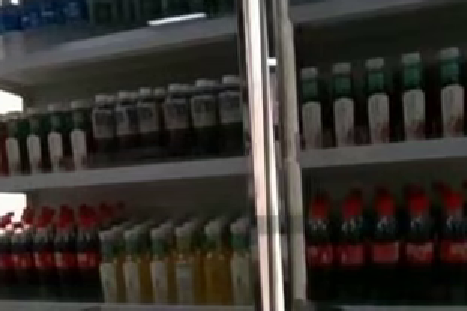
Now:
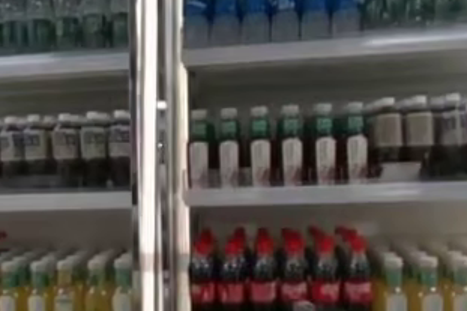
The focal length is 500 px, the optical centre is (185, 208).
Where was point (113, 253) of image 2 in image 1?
[227, 218]
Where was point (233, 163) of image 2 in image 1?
[349, 120]
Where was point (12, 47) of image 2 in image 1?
[121, 23]
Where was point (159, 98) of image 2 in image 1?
[267, 60]
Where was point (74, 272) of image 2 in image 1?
[192, 238]
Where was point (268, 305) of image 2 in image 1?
[391, 266]
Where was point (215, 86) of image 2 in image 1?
[327, 41]
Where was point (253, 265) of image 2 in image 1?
[373, 225]
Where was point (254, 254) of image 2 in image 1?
[374, 214]
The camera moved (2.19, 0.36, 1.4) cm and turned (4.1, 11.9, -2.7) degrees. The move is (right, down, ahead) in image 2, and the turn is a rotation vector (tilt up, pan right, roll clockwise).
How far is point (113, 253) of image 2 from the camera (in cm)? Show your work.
In image 1: (227, 218)
Lens distortion: small
With the camera's turn undone = (227, 218) rotated by (-4.1, -11.9, 2.7) degrees = (121, 254)
Shift in x = 121 - 113 = 8 px, too small to triangulate
Depth ~ 130.3 cm
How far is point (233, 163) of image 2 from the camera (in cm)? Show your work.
In image 1: (349, 120)
Lens distortion: small
With the camera's turn undone = (349, 120) rotated by (-4.1, -11.9, 2.7) degrees = (242, 165)
Shift in x = 242 - 233 = 9 px, too small to triangulate
Depth ~ 117.5 cm
